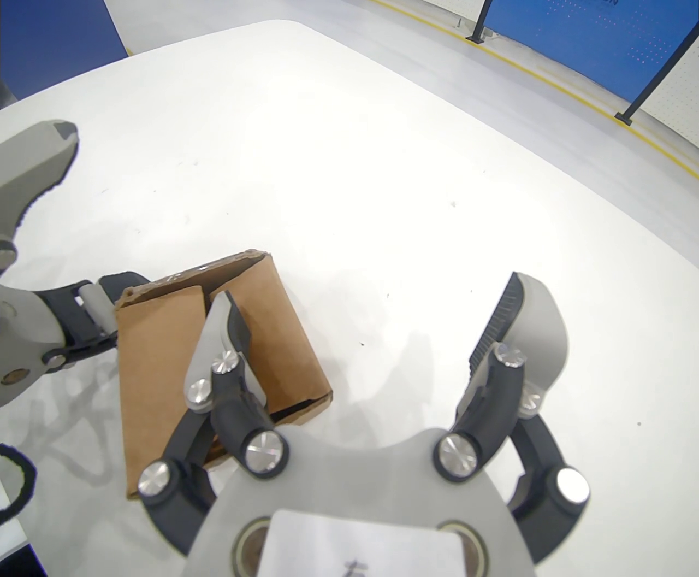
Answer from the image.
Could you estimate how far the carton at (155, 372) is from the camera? Estimated at 12 cm.
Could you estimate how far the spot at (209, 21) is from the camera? Estimated at 209 cm.
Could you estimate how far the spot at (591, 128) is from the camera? Estimated at 189 cm.
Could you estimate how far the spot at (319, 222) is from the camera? Estimated at 25 cm.
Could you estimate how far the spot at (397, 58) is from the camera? Estimated at 208 cm.
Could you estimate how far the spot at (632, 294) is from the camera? Estimated at 26 cm.
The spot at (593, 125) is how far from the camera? Maybe 193 cm.
